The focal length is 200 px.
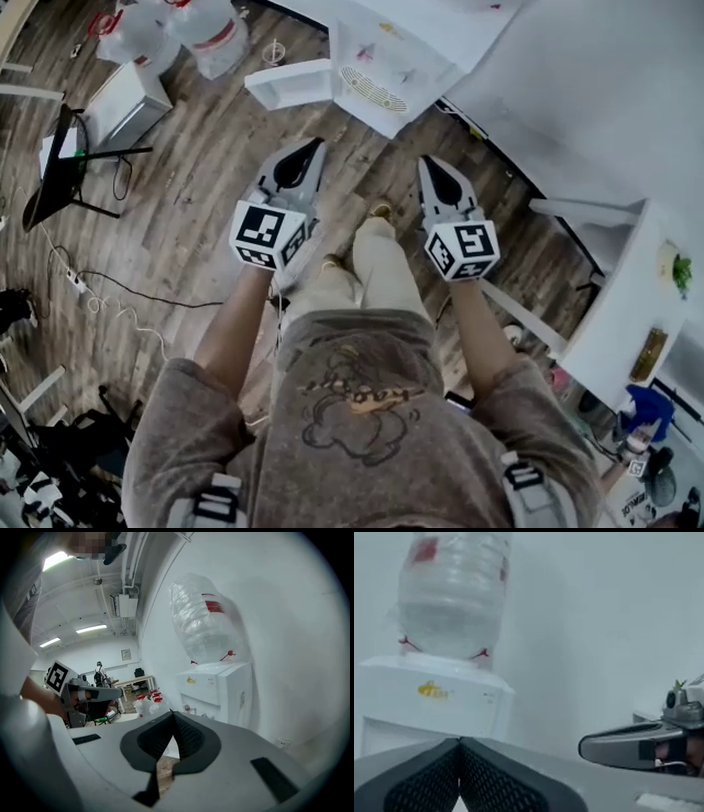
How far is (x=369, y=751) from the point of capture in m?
0.302

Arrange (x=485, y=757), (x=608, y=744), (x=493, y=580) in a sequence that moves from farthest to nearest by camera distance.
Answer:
(x=493, y=580) > (x=608, y=744) > (x=485, y=757)

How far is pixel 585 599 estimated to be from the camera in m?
0.764

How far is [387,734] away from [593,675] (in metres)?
0.724

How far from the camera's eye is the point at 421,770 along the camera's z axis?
0.216ft

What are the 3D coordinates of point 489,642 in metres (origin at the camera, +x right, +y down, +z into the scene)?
(-0.095, -0.072, 0.484)

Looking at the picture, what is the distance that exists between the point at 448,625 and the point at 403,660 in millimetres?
118

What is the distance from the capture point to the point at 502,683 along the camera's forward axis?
40.3 centimetres

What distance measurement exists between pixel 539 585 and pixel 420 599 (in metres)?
0.467

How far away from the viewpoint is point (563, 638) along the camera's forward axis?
2.439 ft

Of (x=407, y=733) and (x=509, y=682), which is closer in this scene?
(x=407, y=733)

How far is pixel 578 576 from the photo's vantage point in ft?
2.428

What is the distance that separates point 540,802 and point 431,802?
0.047 metres

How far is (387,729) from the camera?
306mm

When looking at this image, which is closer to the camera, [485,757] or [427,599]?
[485,757]

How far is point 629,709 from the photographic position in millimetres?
924

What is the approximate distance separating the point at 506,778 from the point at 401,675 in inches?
11.98

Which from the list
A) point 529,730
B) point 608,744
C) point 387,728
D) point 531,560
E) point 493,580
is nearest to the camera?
point 608,744

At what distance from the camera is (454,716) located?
0.342m

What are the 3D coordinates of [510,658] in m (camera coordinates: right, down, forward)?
(-0.060, -0.046, 0.676)

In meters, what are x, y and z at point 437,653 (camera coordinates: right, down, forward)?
(-0.189, -0.037, 0.388)

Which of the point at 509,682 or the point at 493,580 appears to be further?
the point at 509,682

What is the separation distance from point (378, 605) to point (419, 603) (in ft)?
0.994
